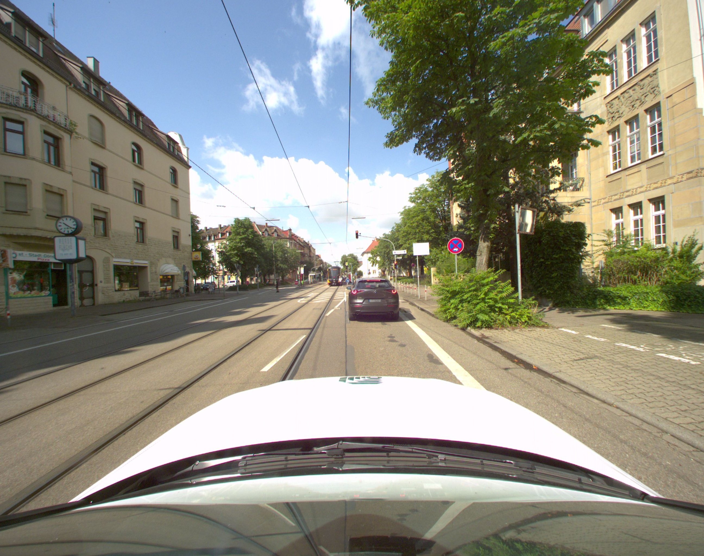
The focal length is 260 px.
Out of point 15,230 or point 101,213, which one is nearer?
point 15,230

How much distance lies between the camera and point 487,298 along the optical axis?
7692 mm

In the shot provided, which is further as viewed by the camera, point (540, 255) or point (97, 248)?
point (97, 248)

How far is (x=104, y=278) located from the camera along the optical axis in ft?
65.1

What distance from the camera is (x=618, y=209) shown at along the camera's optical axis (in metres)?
13.4

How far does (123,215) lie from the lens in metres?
21.9

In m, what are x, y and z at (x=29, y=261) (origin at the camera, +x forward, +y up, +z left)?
(14.98, 0.86, 18.63)

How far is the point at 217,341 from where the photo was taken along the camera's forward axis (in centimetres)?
681

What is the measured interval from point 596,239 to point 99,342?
868 inches

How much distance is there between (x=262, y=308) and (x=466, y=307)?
10.8 metres

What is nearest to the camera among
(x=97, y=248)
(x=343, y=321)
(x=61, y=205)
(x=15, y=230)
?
(x=343, y=321)

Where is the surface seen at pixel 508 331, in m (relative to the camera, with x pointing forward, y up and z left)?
(6.83, -1.40, -3.93)

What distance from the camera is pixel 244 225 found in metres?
51.1

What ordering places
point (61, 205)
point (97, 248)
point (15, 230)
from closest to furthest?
point (15, 230) < point (61, 205) < point (97, 248)

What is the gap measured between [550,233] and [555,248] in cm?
55

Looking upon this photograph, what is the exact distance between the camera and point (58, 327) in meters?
11.4

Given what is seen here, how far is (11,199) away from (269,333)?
18.3m

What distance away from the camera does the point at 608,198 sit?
1375 cm

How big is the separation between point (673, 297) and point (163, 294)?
3431 centimetres

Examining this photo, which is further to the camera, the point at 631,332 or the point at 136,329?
the point at 136,329

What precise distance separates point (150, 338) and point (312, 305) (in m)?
7.94

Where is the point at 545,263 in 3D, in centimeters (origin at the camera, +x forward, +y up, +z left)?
(980, 48, -700)

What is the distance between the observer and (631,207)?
15.1 meters
